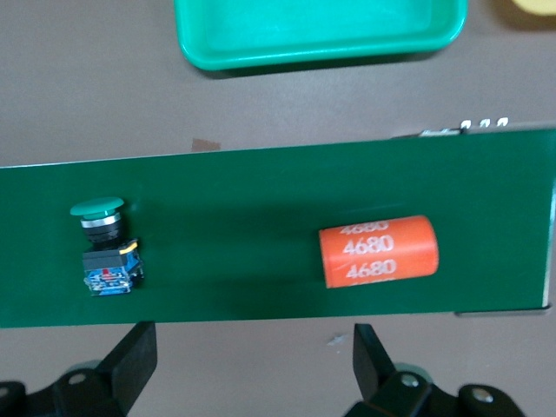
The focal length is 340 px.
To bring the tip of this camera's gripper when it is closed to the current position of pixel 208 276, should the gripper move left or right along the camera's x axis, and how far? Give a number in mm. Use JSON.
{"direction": "left", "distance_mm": 51}

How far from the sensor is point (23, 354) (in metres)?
0.40

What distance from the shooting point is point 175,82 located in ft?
1.09

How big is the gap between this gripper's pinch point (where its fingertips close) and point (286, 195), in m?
0.14

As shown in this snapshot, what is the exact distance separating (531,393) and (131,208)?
466 millimetres

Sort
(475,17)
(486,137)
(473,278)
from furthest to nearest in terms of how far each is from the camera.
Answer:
(475,17)
(473,278)
(486,137)

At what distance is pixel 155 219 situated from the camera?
0.29 meters

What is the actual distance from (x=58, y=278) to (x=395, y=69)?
0.37 meters

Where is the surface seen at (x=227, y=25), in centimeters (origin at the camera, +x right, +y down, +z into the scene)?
(-5.1, -17.6, 31.9)

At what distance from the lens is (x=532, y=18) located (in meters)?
0.30

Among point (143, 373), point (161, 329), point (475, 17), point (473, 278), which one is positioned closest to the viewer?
point (143, 373)

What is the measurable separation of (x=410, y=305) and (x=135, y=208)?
250mm

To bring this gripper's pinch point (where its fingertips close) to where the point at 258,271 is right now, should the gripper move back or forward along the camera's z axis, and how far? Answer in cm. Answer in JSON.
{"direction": "forward", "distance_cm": 12.7}

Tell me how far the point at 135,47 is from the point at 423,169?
0.29 metres

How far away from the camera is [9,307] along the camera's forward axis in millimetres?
310

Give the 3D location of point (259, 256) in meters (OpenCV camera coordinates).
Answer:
(-0.018, 0.040, 0.288)

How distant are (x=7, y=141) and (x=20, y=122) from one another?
0.03m

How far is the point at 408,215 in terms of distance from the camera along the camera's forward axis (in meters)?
0.28

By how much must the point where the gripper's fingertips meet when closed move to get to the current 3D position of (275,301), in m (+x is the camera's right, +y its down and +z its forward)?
(0.007, 0.021, 0.131)

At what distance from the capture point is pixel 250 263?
290mm

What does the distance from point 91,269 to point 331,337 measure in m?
0.25

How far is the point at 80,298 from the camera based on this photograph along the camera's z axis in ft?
1.00

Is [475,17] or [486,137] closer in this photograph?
[486,137]

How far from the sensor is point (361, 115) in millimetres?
329

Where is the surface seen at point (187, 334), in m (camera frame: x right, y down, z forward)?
(-0.107, 0.142, 0.385)

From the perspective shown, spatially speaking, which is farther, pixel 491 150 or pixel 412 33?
pixel 412 33
